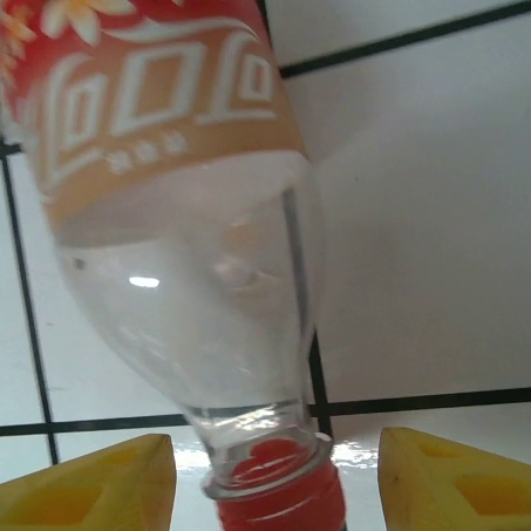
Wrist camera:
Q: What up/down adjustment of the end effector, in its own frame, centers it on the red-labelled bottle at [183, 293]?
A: 1.2in up.
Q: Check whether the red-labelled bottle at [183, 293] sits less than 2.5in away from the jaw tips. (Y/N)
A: Y.
